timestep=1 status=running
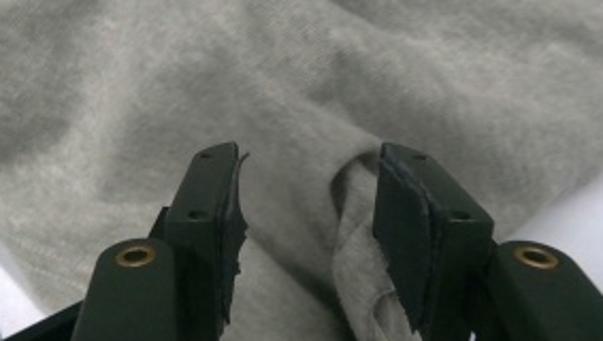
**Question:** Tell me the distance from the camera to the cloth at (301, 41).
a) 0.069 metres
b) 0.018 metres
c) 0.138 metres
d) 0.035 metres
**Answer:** c

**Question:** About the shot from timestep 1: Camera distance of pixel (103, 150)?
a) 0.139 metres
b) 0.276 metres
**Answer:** a

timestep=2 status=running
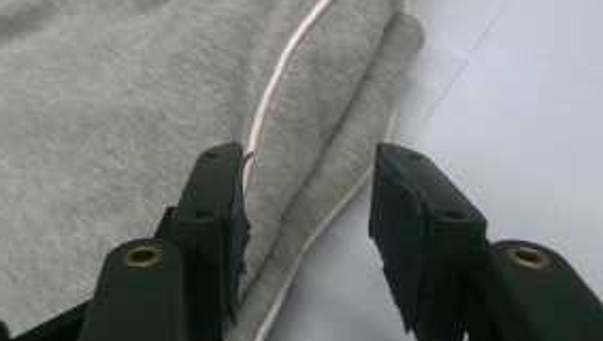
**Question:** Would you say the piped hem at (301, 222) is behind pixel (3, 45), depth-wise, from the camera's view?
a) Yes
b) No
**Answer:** b

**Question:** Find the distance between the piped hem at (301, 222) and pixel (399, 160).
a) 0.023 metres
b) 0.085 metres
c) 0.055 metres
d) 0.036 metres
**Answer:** c

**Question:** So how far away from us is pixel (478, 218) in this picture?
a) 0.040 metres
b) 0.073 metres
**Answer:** b

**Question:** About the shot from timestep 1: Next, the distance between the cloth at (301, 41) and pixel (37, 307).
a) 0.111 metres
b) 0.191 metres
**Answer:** a

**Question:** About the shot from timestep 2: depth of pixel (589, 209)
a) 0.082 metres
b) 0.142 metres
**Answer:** b

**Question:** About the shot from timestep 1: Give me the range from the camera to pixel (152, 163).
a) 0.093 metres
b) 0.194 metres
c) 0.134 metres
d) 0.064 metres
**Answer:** c

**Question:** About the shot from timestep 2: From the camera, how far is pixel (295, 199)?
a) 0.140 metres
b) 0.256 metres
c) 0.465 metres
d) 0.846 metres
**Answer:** a

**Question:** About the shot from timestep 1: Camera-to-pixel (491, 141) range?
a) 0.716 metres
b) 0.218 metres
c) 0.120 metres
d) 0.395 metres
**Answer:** c

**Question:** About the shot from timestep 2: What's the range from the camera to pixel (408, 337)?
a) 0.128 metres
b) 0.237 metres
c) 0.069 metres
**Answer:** a

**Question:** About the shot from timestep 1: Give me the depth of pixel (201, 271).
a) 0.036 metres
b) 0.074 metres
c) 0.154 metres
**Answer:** b

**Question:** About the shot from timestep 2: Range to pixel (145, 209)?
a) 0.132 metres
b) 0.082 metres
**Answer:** a

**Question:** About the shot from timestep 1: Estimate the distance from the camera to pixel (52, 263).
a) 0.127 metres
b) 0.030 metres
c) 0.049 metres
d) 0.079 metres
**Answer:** a

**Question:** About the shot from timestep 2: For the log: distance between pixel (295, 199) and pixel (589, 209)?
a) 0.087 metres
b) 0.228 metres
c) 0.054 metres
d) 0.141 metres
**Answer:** a

